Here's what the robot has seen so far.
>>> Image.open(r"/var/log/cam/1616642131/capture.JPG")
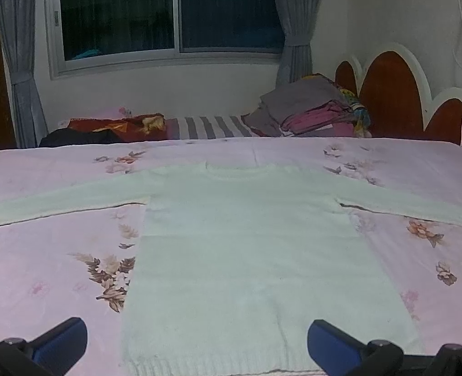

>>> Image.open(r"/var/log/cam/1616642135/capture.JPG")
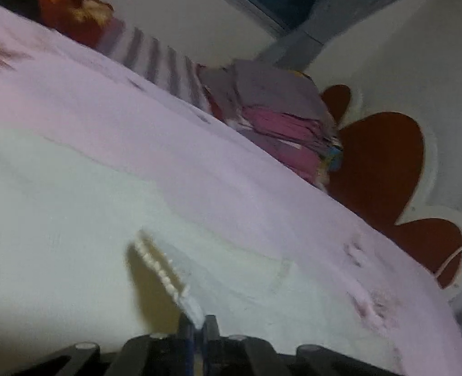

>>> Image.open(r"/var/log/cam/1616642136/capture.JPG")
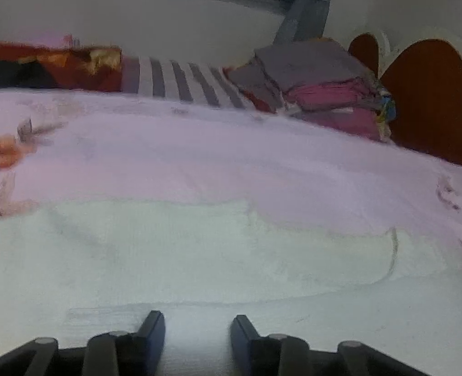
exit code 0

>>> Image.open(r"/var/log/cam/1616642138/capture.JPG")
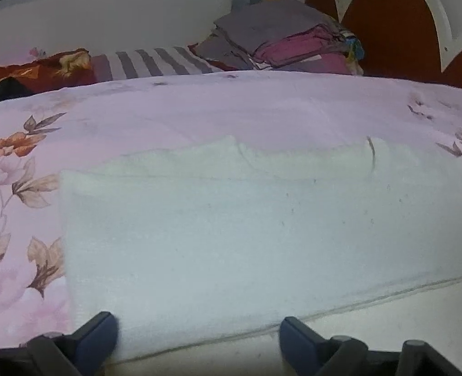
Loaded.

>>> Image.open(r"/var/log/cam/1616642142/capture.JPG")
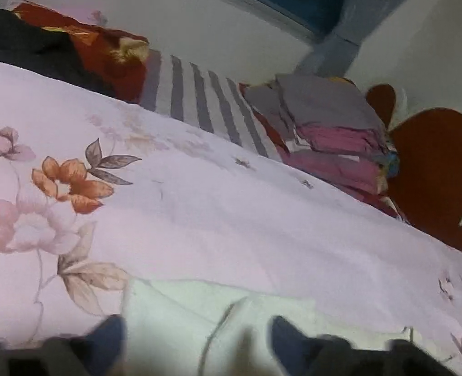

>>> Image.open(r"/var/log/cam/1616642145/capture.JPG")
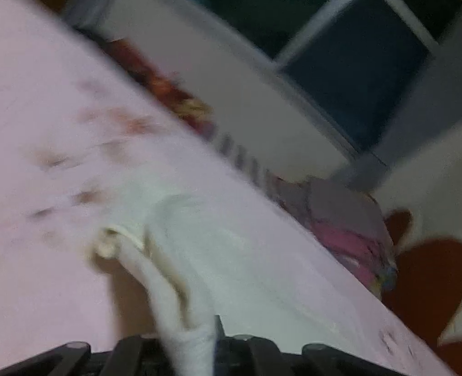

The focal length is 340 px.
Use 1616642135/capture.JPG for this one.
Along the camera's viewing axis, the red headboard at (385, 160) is one hundred forty-one centimetres out.
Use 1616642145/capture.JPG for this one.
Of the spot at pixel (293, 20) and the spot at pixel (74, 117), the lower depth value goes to the spot at pixel (74, 117).
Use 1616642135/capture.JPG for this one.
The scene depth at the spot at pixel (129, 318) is fifteen centimetres.
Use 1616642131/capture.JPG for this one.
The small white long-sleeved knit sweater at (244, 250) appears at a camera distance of forty-eight centimetres.
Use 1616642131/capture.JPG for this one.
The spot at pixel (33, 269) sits forty-one centimetres from the camera.
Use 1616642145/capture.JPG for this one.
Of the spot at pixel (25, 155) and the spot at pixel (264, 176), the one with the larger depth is the spot at pixel (264, 176).
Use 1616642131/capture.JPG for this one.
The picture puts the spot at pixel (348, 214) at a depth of sixty-one centimetres.
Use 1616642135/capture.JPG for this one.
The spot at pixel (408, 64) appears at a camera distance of one hundred fifty-nine centimetres.
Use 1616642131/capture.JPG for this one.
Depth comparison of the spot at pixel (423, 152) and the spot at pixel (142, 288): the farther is the spot at pixel (423, 152).
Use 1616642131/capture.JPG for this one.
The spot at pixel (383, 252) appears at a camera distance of fifty centimetres.
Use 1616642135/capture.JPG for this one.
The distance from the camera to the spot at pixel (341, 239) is forty-eight centimetres.
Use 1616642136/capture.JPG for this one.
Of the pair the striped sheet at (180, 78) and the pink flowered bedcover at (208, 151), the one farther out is the striped sheet.
